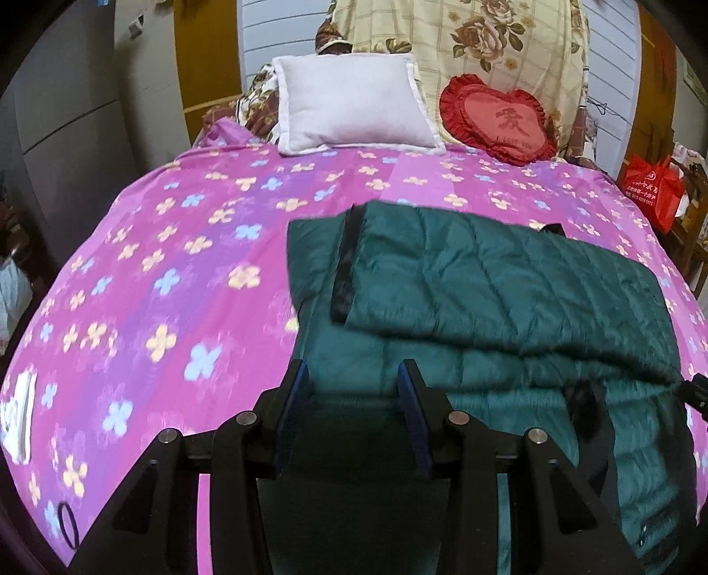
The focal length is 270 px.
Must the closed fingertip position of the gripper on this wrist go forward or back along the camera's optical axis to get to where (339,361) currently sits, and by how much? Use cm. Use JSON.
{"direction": "forward", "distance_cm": 2.6}

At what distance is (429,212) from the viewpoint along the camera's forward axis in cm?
21.0

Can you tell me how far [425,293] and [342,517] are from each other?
137mm

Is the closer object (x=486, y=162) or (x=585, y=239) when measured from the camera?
(x=585, y=239)

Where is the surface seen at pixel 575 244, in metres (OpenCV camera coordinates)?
(0.234, -0.055, 0.213)

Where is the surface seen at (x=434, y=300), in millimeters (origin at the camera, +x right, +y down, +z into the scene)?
(47, 3, 154)

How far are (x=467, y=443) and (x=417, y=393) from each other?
0.03m

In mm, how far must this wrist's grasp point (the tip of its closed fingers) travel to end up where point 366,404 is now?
37

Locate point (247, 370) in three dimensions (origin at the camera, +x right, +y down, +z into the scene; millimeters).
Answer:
(-85, 59, 199)

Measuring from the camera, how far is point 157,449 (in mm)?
55

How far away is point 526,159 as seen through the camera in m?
0.68

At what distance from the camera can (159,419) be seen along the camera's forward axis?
16.2 cm

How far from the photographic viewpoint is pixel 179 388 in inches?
7.20

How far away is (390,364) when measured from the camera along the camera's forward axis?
153 millimetres

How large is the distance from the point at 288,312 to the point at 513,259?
19.6 centimetres

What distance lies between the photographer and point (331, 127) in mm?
542

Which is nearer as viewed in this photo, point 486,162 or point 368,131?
point 368,131

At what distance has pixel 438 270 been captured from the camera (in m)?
0.17

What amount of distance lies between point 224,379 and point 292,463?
0.10 metres

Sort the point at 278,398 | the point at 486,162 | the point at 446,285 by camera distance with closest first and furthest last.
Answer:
the point at 278,398 → the point at 446,285 → the point at 486,162

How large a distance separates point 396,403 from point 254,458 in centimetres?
10.5

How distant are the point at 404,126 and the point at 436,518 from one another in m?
0.72

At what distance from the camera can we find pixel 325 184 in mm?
423

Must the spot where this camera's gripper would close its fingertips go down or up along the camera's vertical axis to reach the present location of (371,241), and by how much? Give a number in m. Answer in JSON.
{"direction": "up", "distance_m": 0.072}

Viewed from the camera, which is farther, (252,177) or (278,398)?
(252,177)

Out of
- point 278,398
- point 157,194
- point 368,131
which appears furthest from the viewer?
point 368,131

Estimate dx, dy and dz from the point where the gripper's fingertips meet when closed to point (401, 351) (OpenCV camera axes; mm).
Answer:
(28, -2, 26)
